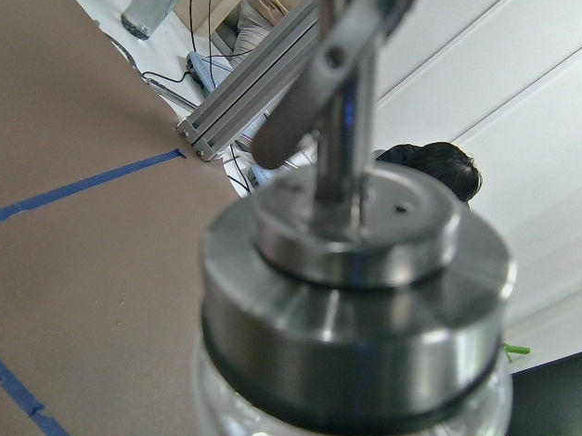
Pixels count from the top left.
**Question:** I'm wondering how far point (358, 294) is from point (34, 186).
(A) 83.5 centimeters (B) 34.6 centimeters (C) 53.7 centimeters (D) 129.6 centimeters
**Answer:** B

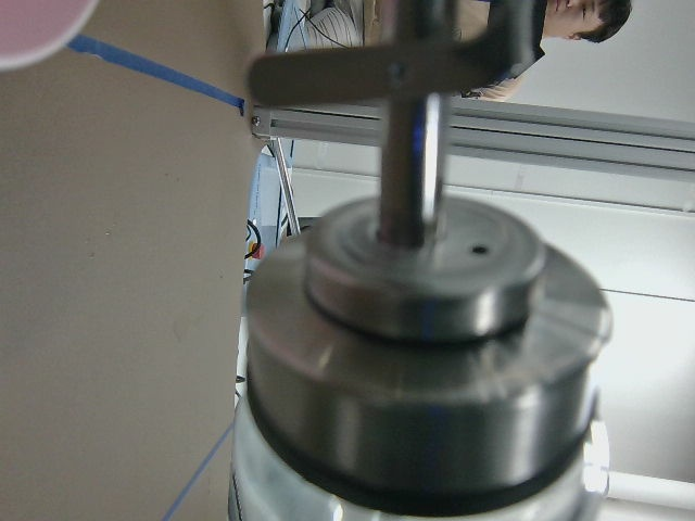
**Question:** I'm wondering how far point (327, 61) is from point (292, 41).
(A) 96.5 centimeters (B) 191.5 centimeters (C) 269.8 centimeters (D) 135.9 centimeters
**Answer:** A

